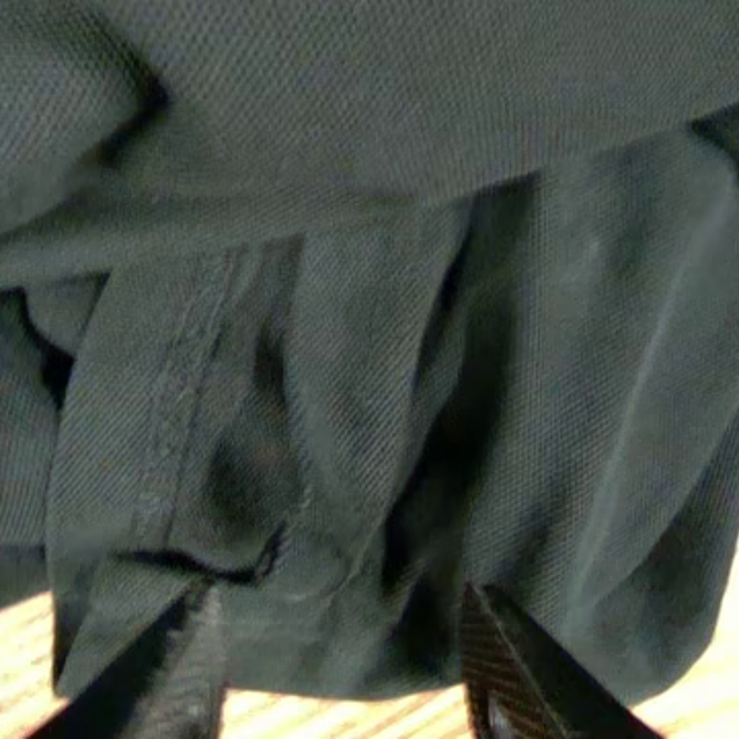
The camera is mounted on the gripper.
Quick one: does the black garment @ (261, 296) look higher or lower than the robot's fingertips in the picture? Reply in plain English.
The black garment @ (261, 296) is higher in the picture.

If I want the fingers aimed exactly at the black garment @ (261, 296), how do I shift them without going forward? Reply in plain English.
The horizontal and vertical correction to target the black garment is 0.015 metres to the left and 0.037 metres up.

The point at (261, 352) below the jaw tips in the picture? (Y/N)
N.

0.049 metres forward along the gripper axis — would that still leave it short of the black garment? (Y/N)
N.

